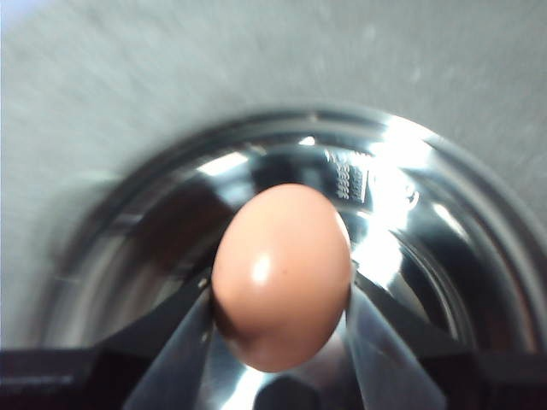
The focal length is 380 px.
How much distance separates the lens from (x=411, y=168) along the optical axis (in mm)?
191

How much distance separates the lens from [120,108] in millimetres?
419

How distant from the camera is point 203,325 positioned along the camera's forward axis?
108 millimetres

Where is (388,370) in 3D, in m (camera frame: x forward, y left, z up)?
(0.091, -0.025, -0.039)

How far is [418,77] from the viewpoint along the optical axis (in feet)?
1.250

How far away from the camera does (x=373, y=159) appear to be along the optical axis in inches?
7.80

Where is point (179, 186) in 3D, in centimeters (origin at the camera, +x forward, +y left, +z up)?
(21.8, 5.7, 1.0)

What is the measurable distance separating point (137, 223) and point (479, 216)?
0.570 feet

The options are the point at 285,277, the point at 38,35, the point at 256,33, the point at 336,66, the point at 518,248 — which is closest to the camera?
the point at 285,277

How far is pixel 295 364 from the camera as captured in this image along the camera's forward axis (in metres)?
0.109

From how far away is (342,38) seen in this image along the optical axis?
1.384 ft

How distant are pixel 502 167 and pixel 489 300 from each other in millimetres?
187

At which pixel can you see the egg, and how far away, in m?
(281, 274), 0.100 m

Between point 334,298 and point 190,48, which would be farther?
point 190,48

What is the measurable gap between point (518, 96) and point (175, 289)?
1.120 ft

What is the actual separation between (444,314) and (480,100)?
0.237 meters

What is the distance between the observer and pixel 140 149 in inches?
15.30

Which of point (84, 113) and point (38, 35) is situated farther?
point (38, 35)
